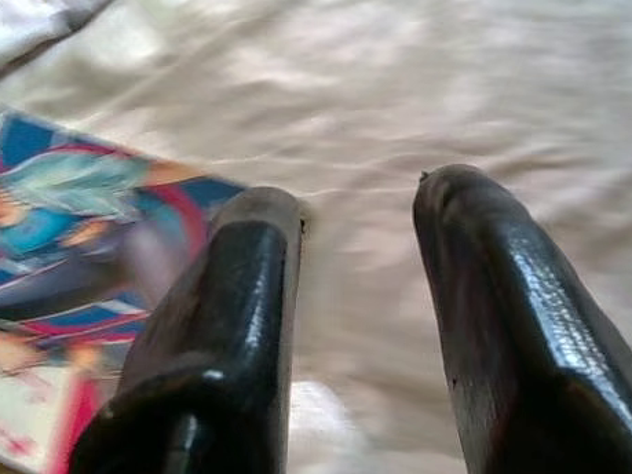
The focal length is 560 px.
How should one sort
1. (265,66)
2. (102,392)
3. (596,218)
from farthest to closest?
(265,66), (596,218), (102,392)

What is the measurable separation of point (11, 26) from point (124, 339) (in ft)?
0.714

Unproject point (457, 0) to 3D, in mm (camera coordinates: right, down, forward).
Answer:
(97, -161, 375)

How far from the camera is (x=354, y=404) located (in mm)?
226

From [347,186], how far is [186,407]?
0.756 ft

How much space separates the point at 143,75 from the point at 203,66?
3.5cm

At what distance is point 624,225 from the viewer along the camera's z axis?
271 millimetres

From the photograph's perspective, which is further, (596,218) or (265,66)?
(265,66)

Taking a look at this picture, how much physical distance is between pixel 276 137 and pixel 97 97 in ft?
0.361

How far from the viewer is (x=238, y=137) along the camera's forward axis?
12.30 inches

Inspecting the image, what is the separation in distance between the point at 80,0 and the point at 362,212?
0.232 metres

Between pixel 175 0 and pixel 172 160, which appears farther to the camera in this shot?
pixel 175 0

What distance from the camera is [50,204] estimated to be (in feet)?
0.903

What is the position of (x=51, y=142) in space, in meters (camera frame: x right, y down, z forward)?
(-0.136, -0.048, 0.295)

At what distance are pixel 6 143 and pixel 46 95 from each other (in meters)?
0.048

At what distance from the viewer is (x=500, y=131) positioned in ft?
1.014

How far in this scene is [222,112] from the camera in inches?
12.73

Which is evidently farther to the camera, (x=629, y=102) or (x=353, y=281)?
(x=629, y=102)

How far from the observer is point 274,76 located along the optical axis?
339 millimetres

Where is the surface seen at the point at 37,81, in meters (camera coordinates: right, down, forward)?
(-0.161, -0.089, 0.334)

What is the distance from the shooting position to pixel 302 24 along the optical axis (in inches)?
14.35

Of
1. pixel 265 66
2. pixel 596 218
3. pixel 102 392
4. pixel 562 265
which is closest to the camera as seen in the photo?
pixel 562 265

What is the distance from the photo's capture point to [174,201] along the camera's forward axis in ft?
0.890
